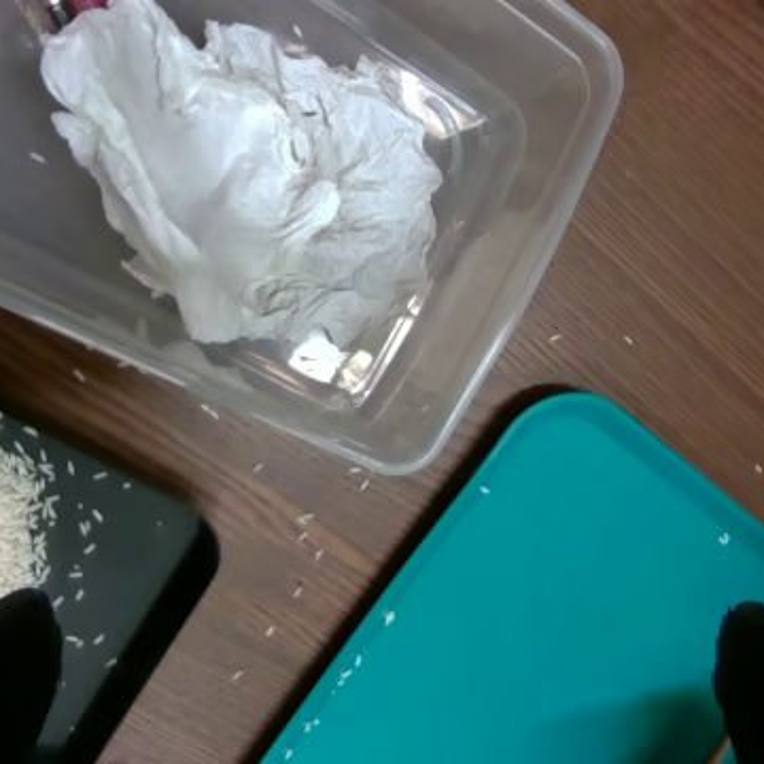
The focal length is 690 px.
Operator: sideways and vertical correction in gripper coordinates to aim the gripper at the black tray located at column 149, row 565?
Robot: Left by 121 mm; down by 162 mm
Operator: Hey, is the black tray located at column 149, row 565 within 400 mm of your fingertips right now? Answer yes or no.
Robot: Yes
